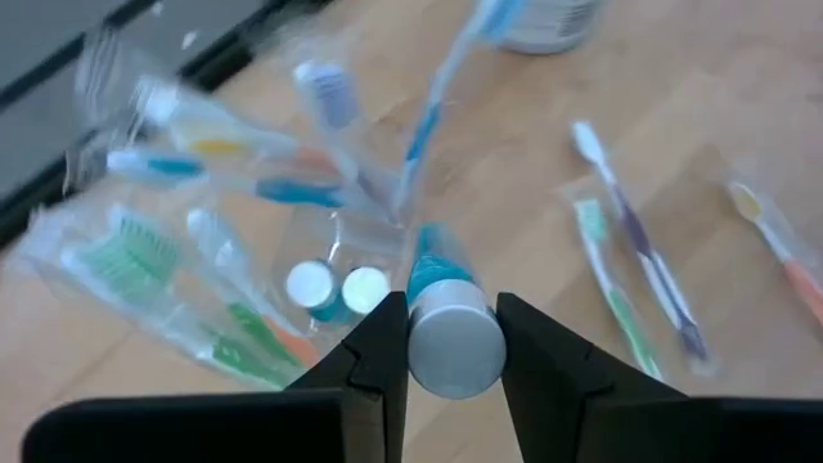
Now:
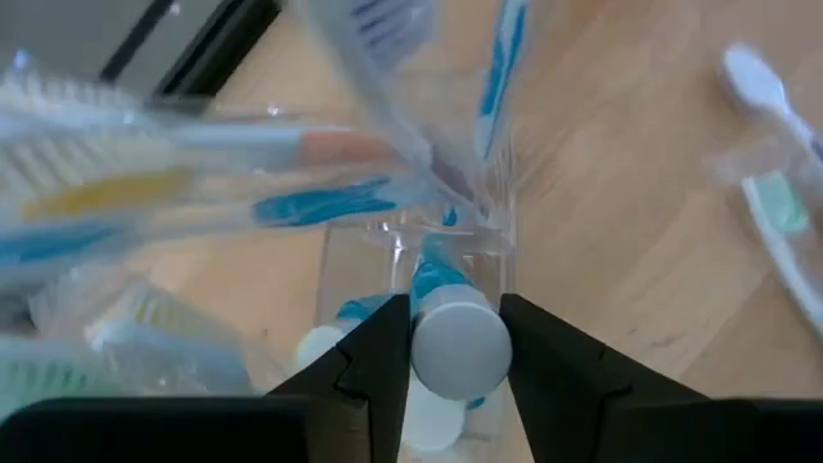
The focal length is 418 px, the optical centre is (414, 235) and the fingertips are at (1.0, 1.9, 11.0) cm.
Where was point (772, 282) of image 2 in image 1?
[587, 269]
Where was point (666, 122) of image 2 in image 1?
[536, 160]
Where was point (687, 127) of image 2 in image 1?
[548, 165]
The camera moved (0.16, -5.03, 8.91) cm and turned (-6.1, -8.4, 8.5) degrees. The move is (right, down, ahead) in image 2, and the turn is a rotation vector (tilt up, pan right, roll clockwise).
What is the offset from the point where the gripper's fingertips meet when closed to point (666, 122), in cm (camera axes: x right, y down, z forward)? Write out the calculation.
In image 1: (536, 160)
Lens distortion: small
Corrected for the turn = (536, 160) rotated by (6.1, 8.4, -8.5) degrees = (593, 84)
Shift in x = 593 - 666 = -73 px
Pixels from centre = 593 - 414 = 179 px
Depth = (focal length × move right - pixels from centre × move ahead) / shift = (418 × 0.16 - 179 × 8.91) / (-73) = (66.88 - 1594.89) / (-73) = -1528.01 / (-73) = 20.9 cm
Right of the camera ≈ 12.8 cm
Down from the camera ≈ -5.7 cm
Offset = (right, down, depth) - fingertips = (12.8, -5.7, 20.9) - (1.0, 1.9, 11.0) = (11.8, -7.6, 9.9) cm
Between the fingers? no
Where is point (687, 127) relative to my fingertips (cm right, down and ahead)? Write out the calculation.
In image 1: (548, 165)
Lens distortion: small
Corrected for the turn = (548, 165) rotated by (6.1, 8.4, -8.5) degrees = (607, 87)
Shift in x = 607 - 687 = -80 px
Pixels from centre = 607 - 414 = 193 px
Depth = (focal length × move right - pixels from centre × move ahead) / shift = (418 × 0.16 - 193 × 8.91) / (-80) = (66.88 - 1719.63) / (-80) = -1652.75 / (-80) = 20.7 cm
Right of the camera ≈ 13.7 cm
Down from the camera ≈ -5.4 cm
Offset = (right, down, depth) - fingertips = (13.7, -5.4, 20.7) - (1.0, 1.9, 11.0) = (12.7, -7.3, 9.7) cm
Between the fingers? no
